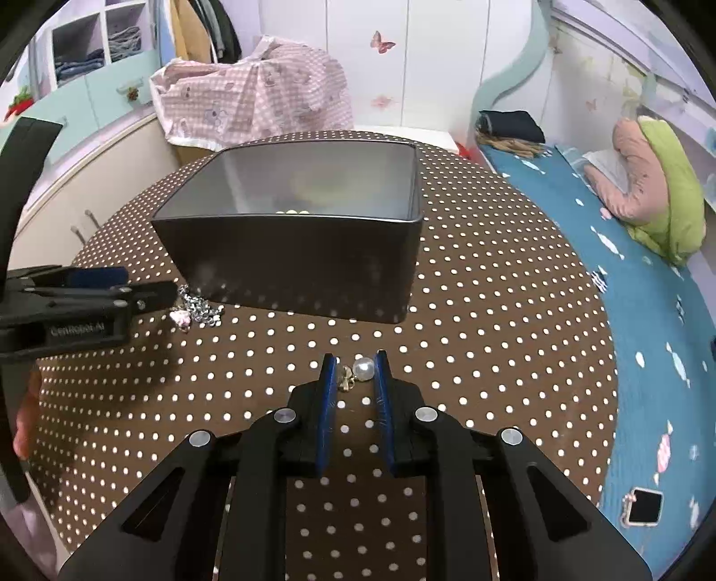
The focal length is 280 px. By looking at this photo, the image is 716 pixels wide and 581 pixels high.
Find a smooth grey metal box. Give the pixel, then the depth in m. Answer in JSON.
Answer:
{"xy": [304, 255], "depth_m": 0.123}

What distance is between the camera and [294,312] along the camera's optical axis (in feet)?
0.531

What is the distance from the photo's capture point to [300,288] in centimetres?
14.3

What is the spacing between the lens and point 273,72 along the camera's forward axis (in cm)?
61.8

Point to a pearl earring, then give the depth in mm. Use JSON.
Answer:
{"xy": [358, 372], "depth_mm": 135}

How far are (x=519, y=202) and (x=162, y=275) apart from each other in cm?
34.2

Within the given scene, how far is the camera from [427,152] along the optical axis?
1.016ft

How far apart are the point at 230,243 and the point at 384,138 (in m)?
0.312

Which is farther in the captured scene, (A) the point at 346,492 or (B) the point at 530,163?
(B) the point at 530,163

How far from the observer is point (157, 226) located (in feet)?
0.396

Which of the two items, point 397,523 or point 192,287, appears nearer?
point 397,523

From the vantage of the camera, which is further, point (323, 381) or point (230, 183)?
point (230, 183)

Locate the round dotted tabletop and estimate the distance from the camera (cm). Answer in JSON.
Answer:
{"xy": [492, 312], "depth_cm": 15.7}

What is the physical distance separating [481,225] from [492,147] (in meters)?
1.194

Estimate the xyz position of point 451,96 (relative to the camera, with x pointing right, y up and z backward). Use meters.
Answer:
(0.520, 1.069, -1.115)

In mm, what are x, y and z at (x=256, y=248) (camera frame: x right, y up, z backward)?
(-46, 23, -124)

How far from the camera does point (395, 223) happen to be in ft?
0.338

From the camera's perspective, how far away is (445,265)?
0.183 metres

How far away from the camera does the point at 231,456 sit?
0.208 feet

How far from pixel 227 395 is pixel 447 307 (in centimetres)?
13.5
